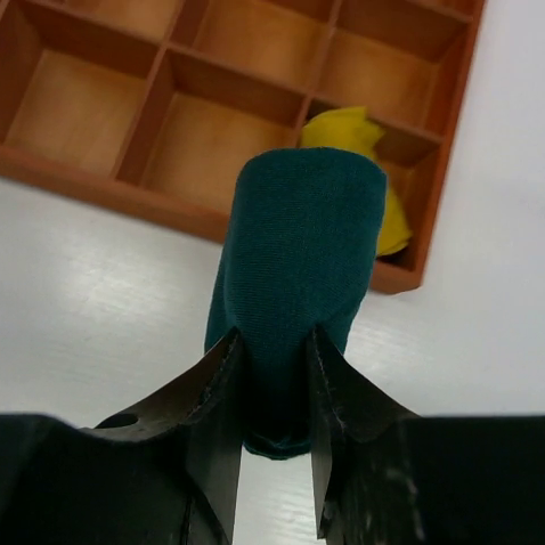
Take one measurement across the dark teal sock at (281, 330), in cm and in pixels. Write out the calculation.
True size ≈ 9.3 cm
Edge pixels: (256, 452), (321, 148)
Size in the image = √((321 - 256)² + (452 - 148)²) = 311 px
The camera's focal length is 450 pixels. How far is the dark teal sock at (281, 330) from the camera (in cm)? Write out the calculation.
Distance from the camera = focal length × true size / size in the image = 450 × 9.3 / 311 = 13.5 cm
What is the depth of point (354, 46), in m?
0.307
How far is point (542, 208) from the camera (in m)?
0.311
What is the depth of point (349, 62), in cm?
30.4
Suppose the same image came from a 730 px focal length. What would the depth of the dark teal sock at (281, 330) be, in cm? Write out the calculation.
Distance from the camera = focal length × true size / size in the image = 730 × 9.3 / 311 = 21.8 cm
